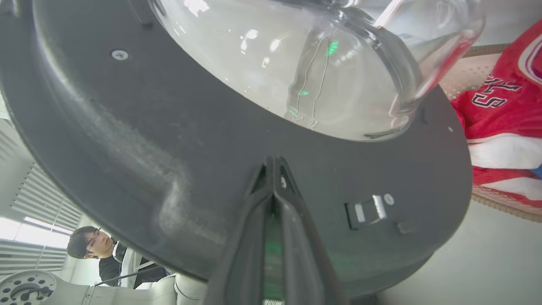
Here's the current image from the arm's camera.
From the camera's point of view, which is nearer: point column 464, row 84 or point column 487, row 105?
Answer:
Point column 487, row 105.
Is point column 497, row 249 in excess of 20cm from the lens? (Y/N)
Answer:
Y.
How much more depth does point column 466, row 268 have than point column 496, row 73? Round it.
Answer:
6cm.
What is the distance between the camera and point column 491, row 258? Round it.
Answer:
38cm.
